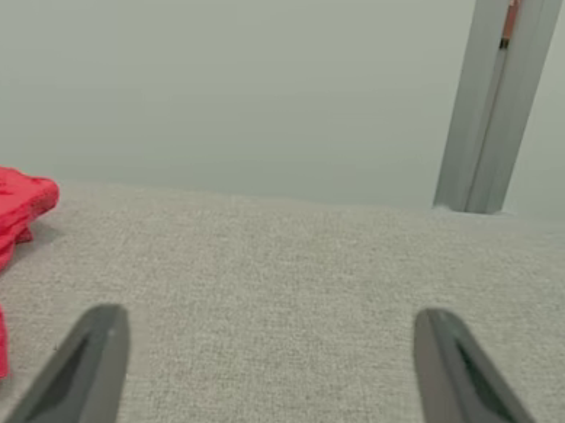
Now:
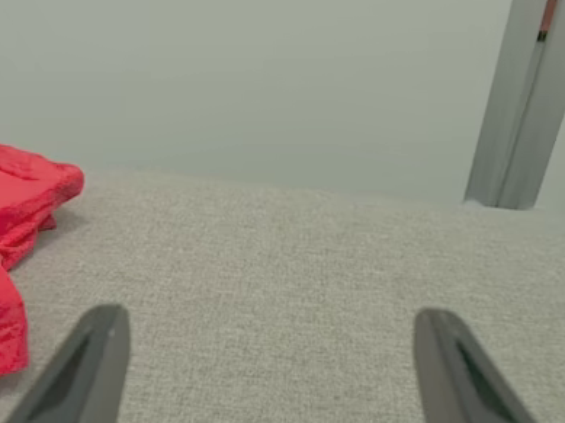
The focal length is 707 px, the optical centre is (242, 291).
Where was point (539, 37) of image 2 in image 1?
[501, 45]
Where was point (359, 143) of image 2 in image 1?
[329, 151]
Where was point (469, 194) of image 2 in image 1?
[438, 199]
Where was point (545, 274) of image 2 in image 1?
[507, 274]
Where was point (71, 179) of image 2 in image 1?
[47, 192]
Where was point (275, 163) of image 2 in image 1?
[247, 173]
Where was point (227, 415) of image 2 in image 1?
[203, 416]
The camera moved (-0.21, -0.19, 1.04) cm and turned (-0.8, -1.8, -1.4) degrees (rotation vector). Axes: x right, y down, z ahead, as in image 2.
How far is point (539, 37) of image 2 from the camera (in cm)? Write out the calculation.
Same point in image 1: (501, 45)
Lens distortion: small
Without the rotation = (501, 45) rotated by (0.8, 1.8, 1.4) degrees = (534, 38)
Shift in x = 534 - 539 = -5 px, too small to triangulate
Estimated depth ≈ 66.8 cm
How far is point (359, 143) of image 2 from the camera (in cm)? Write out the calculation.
Same point in image 1: (329, 151)
Lens distortion: small
Without the rotation = (329, 151) rotated by (0.8, 1.8, 1.4) degrees = (355, 143)
Shift in x = 355 - 359 = -4 px, too small to triangulate
Estimated depth ≈ 73.5 cm
